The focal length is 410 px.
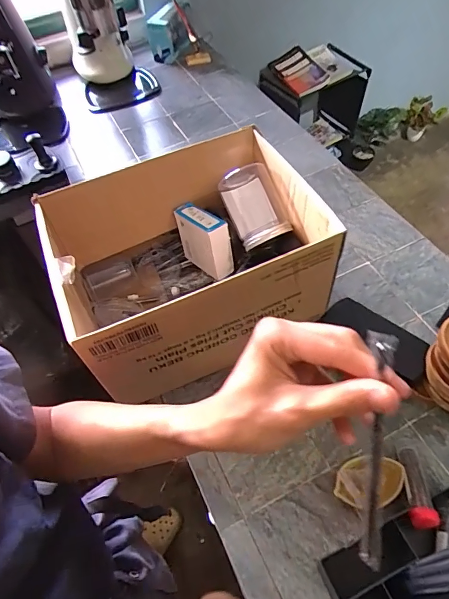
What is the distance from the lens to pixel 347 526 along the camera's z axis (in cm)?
59.0

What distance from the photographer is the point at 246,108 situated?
4.215ft

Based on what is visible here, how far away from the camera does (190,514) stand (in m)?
1.517

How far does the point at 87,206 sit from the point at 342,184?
64.2 centimetres

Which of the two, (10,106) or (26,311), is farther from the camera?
(26,311)

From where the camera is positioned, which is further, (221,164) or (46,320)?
(46,320)

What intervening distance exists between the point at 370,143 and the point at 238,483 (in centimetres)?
243.5

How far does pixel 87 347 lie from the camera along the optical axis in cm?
52.0

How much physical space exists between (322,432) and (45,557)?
1.458ft

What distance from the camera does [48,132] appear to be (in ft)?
4.143

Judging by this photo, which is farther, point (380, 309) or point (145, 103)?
point (145, 103)

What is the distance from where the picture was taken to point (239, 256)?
2.618 feet

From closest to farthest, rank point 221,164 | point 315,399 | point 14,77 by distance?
point 315,399, point 221,164, point 14,77

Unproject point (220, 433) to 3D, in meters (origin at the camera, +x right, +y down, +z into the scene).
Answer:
(-0.003, 0.093, 0.286)

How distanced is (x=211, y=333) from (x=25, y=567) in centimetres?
36.3

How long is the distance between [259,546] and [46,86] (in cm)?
140.7

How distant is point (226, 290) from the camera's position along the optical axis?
1.799 ft

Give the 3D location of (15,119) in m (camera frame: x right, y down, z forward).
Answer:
(-0.649, -0.557, 1.256)

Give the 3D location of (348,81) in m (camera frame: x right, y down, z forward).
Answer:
(0.582, -1.026, 1.933)

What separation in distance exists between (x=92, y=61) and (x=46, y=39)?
13.13 inches

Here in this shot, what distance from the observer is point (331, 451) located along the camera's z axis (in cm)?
64.6

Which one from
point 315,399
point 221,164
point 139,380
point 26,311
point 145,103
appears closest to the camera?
point 315,399

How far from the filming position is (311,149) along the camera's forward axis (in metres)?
1.182
